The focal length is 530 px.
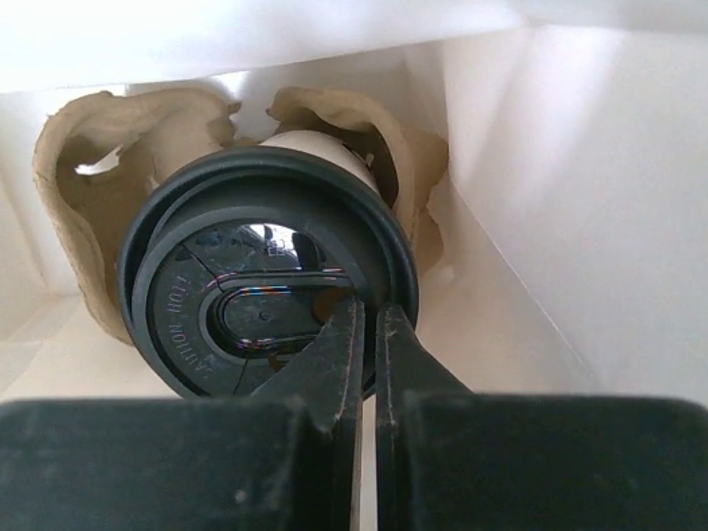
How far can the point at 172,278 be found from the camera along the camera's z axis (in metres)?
0.142

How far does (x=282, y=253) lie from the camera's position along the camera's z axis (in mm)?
138

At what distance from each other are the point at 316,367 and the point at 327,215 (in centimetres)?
5.2

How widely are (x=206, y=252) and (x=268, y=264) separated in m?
0.016

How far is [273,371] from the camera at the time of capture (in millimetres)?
151

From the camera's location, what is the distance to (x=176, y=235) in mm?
134

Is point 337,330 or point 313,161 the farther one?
point 313,161

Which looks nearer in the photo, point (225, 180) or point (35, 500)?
point (35, 500)

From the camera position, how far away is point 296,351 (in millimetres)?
150

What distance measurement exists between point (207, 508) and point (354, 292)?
0.111 metres

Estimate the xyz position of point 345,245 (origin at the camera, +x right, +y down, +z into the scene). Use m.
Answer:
(-0.002, -0.005, 0.135)

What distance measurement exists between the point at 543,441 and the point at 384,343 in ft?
0.248

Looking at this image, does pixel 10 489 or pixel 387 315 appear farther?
pixel 387 315

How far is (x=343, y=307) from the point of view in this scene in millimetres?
134

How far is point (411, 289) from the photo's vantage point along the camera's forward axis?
0.149 meters

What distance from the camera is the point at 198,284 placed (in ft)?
0.465

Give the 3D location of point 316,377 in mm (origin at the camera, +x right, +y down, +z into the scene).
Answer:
(-6, 19, 90)

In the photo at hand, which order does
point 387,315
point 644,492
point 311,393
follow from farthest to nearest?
point 387,315 → point 311,393 → point 644,492

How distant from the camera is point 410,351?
4.03 inches

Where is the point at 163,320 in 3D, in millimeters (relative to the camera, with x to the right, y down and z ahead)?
(-52, 15, 147)

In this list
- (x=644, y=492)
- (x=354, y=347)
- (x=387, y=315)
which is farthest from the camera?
(x=387, y=315)

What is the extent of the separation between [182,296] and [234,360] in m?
0.023

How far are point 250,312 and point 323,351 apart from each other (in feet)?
0.159
